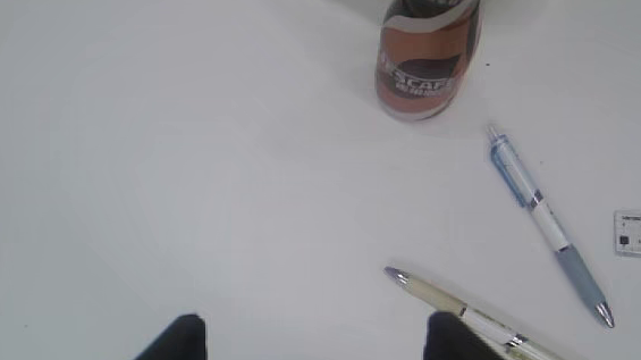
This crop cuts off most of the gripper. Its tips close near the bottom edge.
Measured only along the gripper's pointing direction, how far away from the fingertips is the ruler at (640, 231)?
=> 23.5cm
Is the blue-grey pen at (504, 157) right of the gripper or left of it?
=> Right
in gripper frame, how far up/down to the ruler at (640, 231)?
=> Down 7.3cm
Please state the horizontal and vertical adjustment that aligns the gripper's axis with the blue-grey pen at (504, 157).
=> Right 12.8cm, down 3.0cm
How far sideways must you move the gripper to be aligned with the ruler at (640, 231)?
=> Right 21.4cm
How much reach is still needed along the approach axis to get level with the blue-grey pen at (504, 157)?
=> 25.8cm
